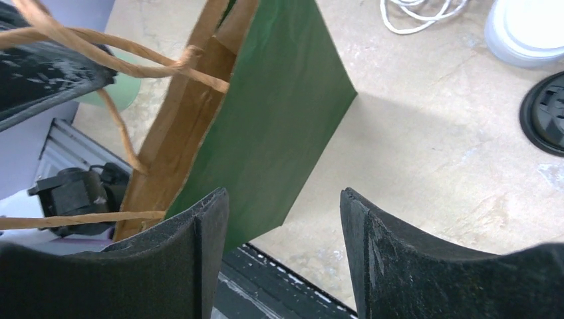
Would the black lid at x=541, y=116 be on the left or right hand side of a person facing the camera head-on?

left

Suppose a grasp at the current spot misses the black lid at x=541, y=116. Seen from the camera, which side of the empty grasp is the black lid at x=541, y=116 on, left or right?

right

